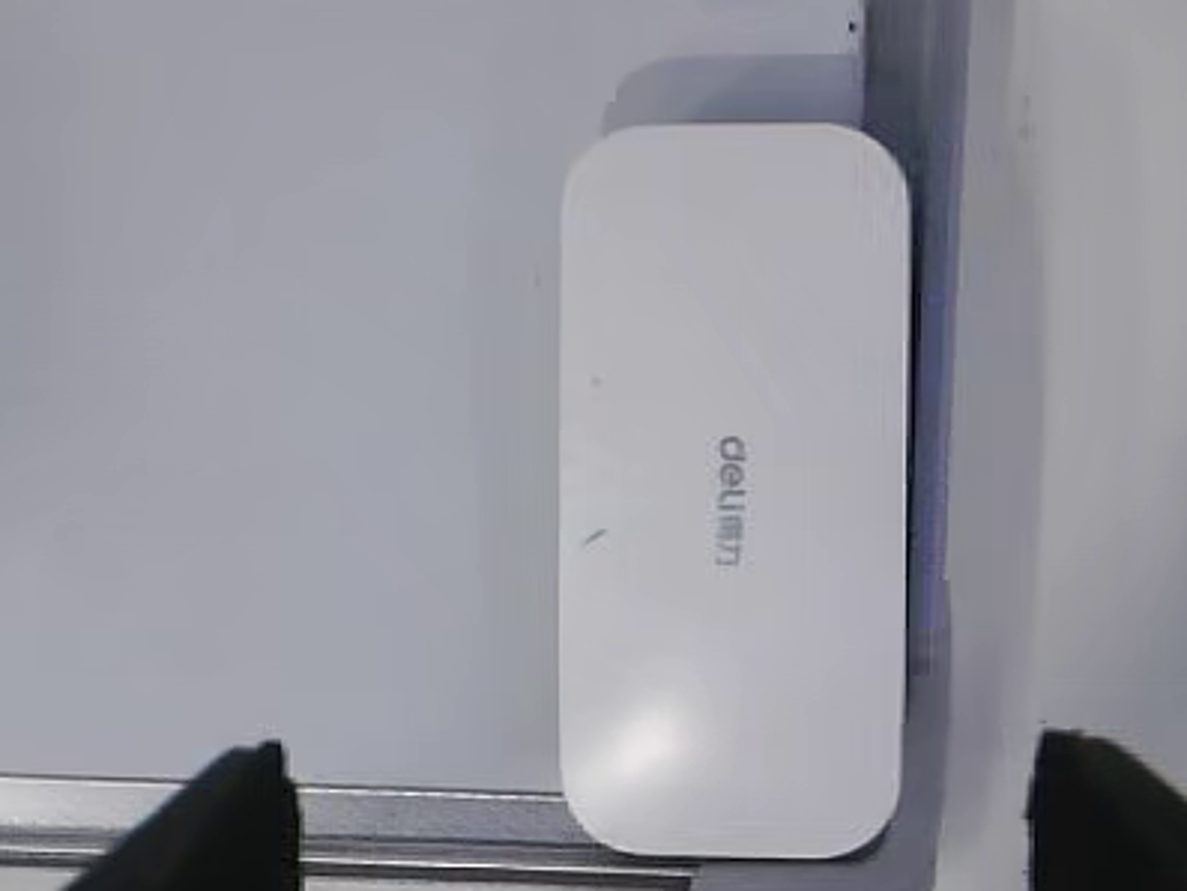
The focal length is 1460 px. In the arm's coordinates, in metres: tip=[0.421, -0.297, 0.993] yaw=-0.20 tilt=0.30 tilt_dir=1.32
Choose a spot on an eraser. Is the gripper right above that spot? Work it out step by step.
Eraser: at (737, 491)
Spot straight below the gripper: (628, 572)
Gap right in the picture: about 0.019 m
Gap up in the picture: about 0.014 m
Picture right, in the arm's axes = (cos(yaw), sin(yaw)) = (cos(-0.20), sin(-0.20)) = (0.980, -0.199)
Picture up, in the arm's axes = (-sin(yaw), cos(yaw)) = (0.199, 0.980)
Move = gap right * picture right + gap up * picture up = 0.019 * (0.980, -0.199) + 0.014 * (0.199, 0.980) = (0.021, 0.010) m
Target = tip + move = (0.421, -0.297) + (0.021, 0.010) = (0.442, -0.287) m
Length of the move = sqrt(0.021^2 + 0.010^2) = 0.023 m
Lined up (within 0.02 m)? 0.023 >= 0.02, so no
